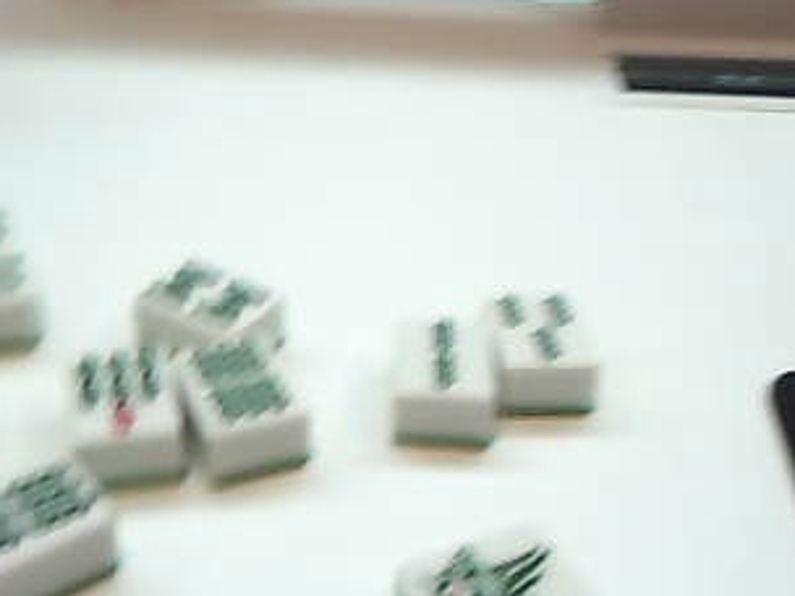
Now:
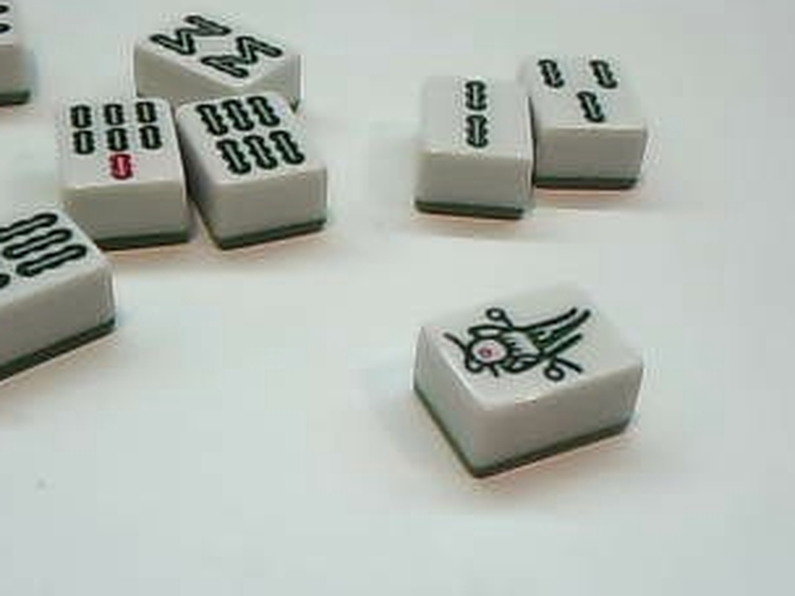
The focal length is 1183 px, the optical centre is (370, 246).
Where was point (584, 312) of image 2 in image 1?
[543, 552]
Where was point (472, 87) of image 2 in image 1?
[438, 329]
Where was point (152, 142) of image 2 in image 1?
[151, 392]
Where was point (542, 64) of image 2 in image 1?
[501, 303]
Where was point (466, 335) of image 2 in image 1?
[437, 578]
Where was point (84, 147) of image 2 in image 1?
[89, 402]
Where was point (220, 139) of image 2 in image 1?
[212, 389]
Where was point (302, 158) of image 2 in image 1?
[285, 403]
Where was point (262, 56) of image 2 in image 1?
[250, 301]
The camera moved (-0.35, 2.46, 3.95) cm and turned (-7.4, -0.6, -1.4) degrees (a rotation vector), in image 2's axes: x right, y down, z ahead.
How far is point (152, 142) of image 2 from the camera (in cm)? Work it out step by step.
Same point in image 1: (151, 392)
Lens distortion: small
Without the rotation = (151, 392) rotated by (7.4, 0.6, 1.4) degrees = (164, 233)
Parallax in y = 233 - 142 = 91 px
Pixels from centre = 233 - 246 = -13 px
Depth = (focal length * move down - pixels from centre * move ahead) / parallax = (1183 * 2.46 - (-13) * 3.95) / 91 = (2910.18 - (-51.35)) / 91 = 2961.53 / 91 = 32.5 cm
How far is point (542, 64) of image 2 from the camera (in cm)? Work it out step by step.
Same point in image 1: (501, 303)
Lens distortion: small
Without the rotation = (501, 303) rotated by (7.4, 0.6, 1.4) degrees = (514, 153)
Parallax in y = 153 - 64 = 89 px
Pixels from centre = 153 - 246 = -93 px
Depth = (focal length * move down - pixels from centre * move ahead) / parallax = (1183 * 2.46 - (-93) * 3.95) / 89 = (2910.18 - (-367.35)) / 89 = 3277.53 / 89 = 36.8 cm
